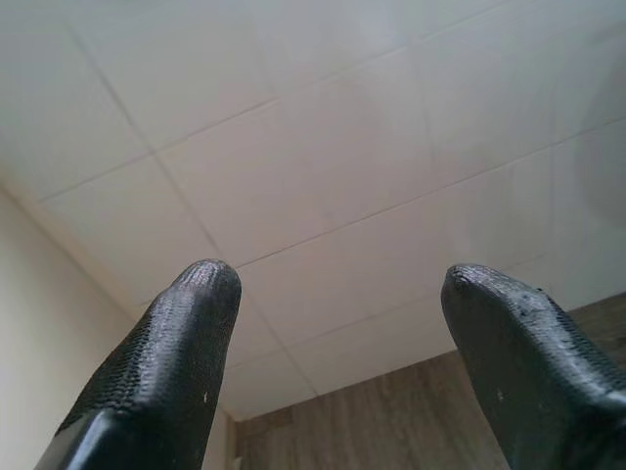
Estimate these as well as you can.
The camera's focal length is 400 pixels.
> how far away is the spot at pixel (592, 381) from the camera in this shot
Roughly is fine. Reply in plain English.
The spot at pixel (592, 381) has a depth from the camera of 6 centimeters.
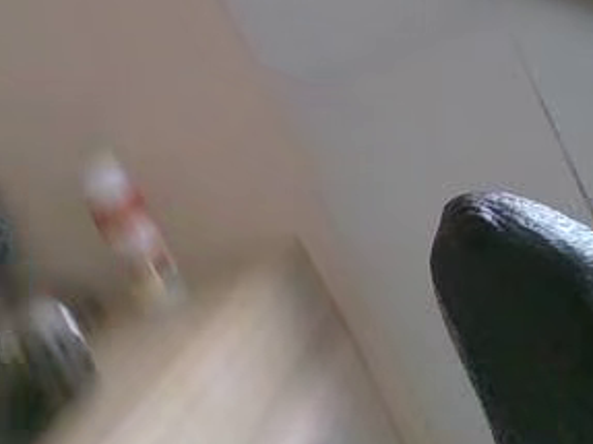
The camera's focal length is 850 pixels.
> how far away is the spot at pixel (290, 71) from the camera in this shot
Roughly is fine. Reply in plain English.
The spot at pixel (290, 71) has a depth from the camera of 76 centimeters.
